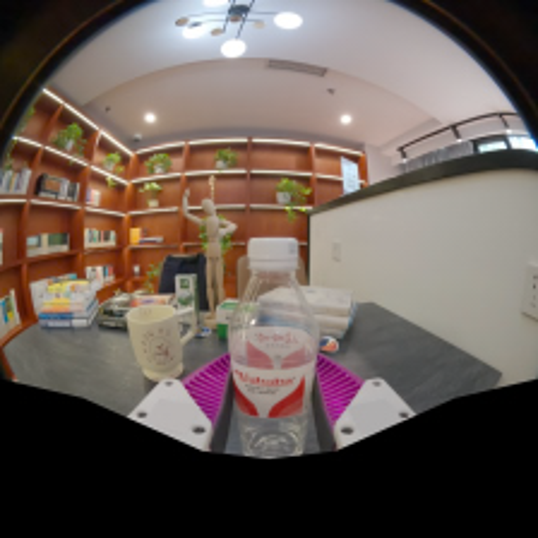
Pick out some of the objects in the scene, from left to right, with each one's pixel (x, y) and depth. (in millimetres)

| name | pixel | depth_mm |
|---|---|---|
| wooden bookshelf | [128, 217] | 2161 |
| book | [135, 234] | 2208 |
| green potted plant | [150, 284] | 2319 |
| green potted plant | [152, 190] | 2166 |
| white mug | [154, 332] | 258 |
| green potted plant | [157, 164] | 2061 |
| black chair | [174, 265] | 1109 |
| wooden mannequin figure | [217, 226] | 495 |
| green potted plant | [224, 159] | 2210 |
| green white box | [226, 308] | 448 |
| green potted plant | [289, 193] | 2290 |

